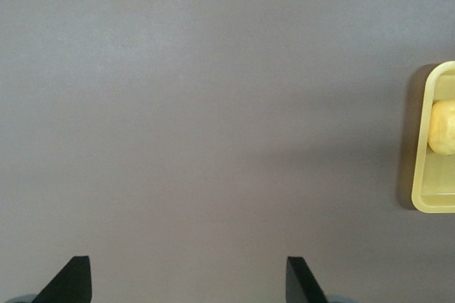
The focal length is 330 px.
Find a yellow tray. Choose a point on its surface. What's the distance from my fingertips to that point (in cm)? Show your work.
Where the fingertips would meet: at (189, 278), depth: about 16.4 cm
Yellow tray: at (446, 180), depth: about 58.0 cm
Ahead = object depth - fingertip depth = 58.0 - 16.4 = 41.6 cm
Right of the fingertips: about 42.6 cm
Down from the fingertips: about -1.5 cm
Total distance = sqrt(ahead^2 + right^2 + down^2) = sqrt(41.6^2 + 42.6^2 + (-1.5)^2) = 59.6 cm
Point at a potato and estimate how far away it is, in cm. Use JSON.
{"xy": [452, 117], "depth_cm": 51.2}
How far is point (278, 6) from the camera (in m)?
0.530
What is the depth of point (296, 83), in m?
0.558
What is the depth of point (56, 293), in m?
0.119
